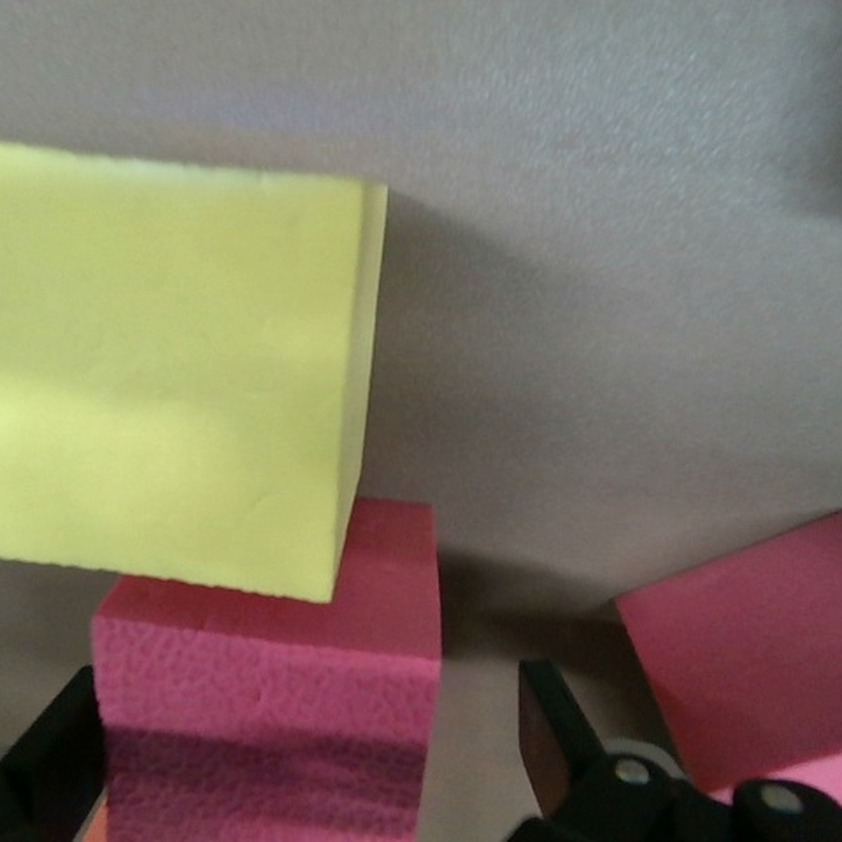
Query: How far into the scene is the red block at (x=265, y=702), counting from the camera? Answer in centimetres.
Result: 11.2
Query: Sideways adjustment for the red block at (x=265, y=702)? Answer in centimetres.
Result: left by 0.6
